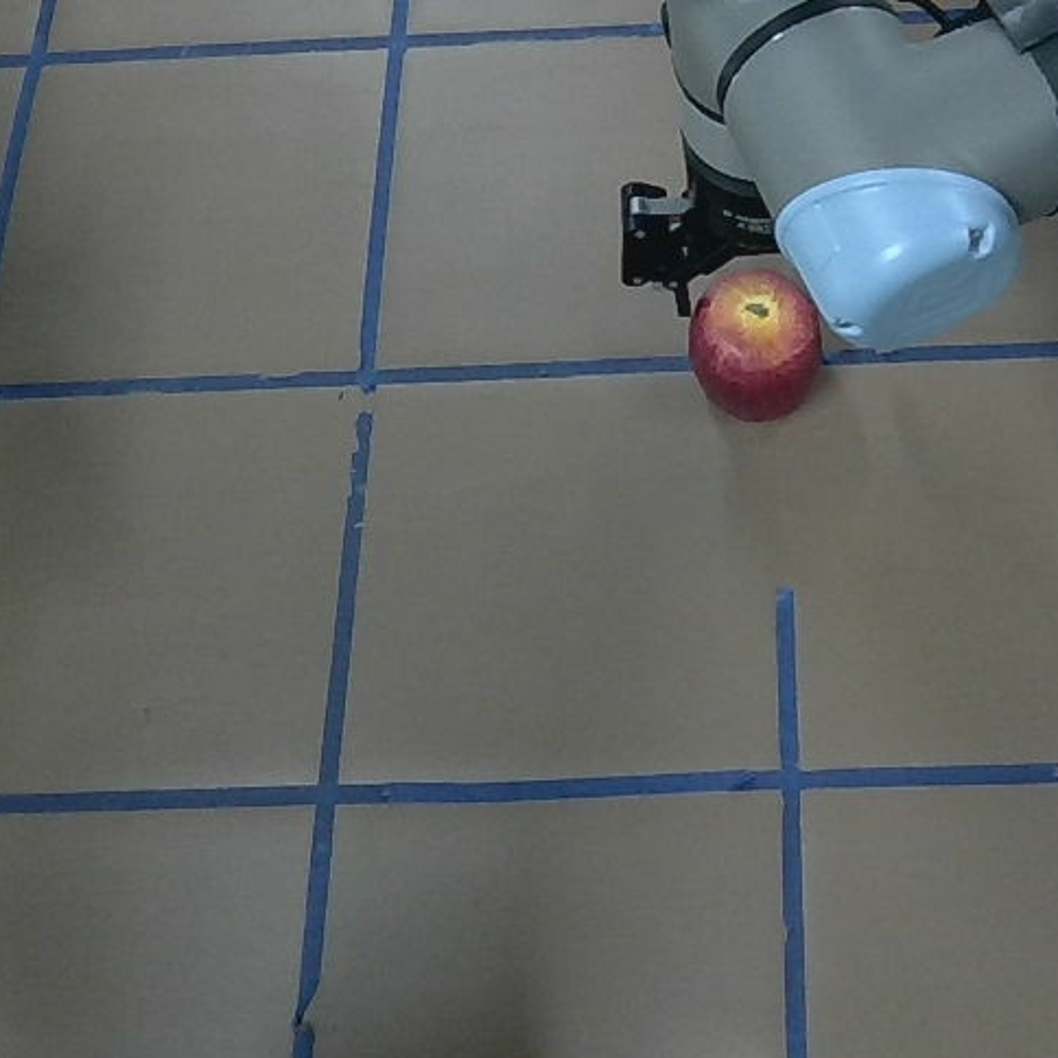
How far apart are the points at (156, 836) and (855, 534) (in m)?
0.399
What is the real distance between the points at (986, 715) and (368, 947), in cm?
33.4
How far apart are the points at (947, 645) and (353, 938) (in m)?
0.337
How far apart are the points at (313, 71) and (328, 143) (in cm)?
5.8
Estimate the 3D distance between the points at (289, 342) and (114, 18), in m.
0.283
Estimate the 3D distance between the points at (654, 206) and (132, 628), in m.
0.377
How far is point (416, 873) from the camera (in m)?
0.773
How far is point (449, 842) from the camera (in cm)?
78.0
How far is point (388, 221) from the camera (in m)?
0.940
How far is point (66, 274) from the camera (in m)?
0.941
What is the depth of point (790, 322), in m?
0.811
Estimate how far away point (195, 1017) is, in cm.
75.3
